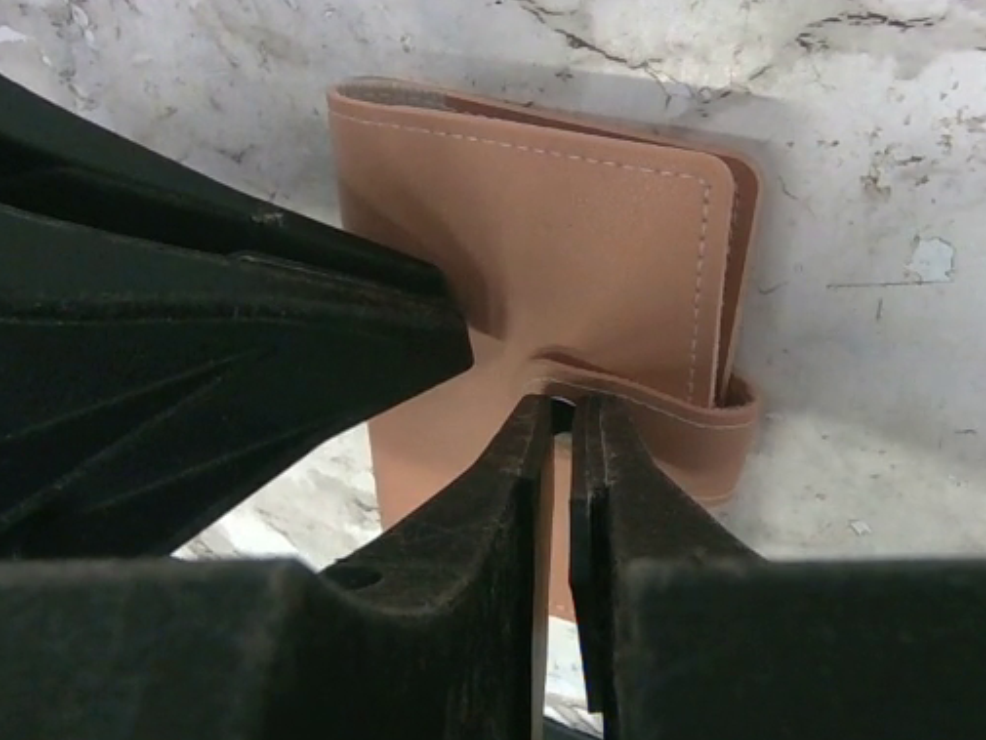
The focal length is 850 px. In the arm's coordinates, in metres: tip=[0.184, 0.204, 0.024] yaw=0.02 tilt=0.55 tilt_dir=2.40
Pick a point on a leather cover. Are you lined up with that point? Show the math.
Leather cover: at (576, 217)
Where the gripper would land: (616, 352)
Gap right in the picture ≈ 0.001 m
Gap up in the picture ≈ 0.035 m
Picture right, in the arm's axes = (cos(yaw), sin(yaw)) = (cos(0.02), sin(0.02)) = (1.000, 0.020)
Picture up, in the arm's axes = (-sin(yaw), cos(yaw)) = (-0.020, 1.000)
Move = gap right × picture right + gap up × picture up = 0.001 × (1.000, 0.020) + 0.035 × (-0.020, 1.000) = (0.000, 0.035) m
Goal = tip + move = (0.184, 0.204) + (0.000, 0.035) = (0.184, 0.239) m
Length of the move = √(0.000² + 0.035²) = 0.035 m
Lined up (within 0.02 m)? 0.035 ≥ 0.02, so no
